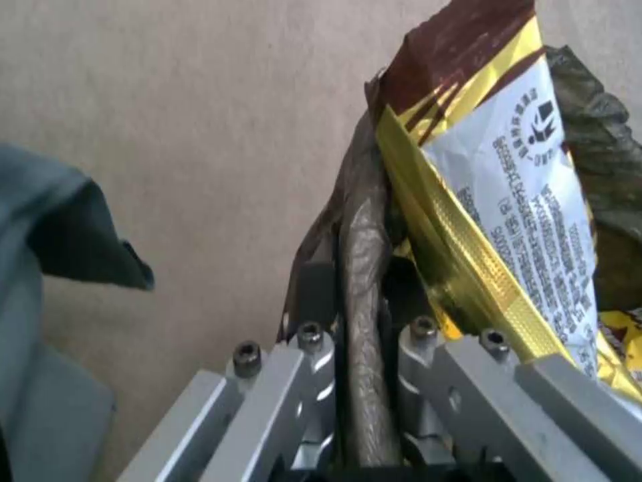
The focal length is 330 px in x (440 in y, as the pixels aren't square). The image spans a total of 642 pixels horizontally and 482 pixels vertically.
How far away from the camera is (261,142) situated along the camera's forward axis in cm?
52.1

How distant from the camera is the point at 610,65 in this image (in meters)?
0.772

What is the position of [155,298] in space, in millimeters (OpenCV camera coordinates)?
(-209, 51, 415)

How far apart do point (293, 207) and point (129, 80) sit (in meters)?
0.307

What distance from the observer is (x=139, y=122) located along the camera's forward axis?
495mm

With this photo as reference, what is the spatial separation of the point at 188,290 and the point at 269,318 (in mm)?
108

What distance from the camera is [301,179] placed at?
1.669 feet

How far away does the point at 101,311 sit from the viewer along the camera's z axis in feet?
1.307

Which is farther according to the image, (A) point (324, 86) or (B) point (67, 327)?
(A) point (324, 86)

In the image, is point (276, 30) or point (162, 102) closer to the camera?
point (162, 102)

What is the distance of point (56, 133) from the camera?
0.464 meters

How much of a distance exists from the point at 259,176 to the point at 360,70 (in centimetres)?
26.6

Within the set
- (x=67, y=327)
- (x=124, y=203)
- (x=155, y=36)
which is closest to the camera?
(x=67, y=327)

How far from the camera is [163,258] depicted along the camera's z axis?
0.433 metres

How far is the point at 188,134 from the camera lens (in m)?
0.504

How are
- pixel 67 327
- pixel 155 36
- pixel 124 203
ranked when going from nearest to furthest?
pixel 67 327
pixel 124 203
pixel 155 36

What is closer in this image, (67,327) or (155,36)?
(67,327)

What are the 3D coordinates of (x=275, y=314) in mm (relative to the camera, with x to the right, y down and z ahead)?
(-59, 70, 432)

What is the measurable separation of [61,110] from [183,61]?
0.186 metres

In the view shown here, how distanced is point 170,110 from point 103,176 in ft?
0.403

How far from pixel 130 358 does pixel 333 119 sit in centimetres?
40.0

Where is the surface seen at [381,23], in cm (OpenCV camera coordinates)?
(12.7, -34.3, 68.1)

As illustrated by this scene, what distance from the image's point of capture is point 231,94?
0.546m
